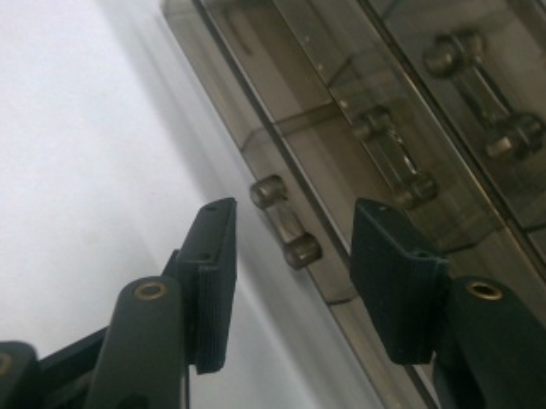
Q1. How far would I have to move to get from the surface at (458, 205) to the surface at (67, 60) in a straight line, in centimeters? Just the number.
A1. 15.3

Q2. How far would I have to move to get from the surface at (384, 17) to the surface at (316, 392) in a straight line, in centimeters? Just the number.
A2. 12.9

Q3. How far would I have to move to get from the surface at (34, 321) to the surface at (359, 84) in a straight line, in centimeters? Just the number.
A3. 13.0

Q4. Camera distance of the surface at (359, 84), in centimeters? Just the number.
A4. 12.5

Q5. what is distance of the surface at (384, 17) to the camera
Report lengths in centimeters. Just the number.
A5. 10.8

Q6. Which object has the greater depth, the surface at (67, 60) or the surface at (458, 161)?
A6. surface at (67, 60)

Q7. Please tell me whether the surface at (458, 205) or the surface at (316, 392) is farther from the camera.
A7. surface at (316, 392)

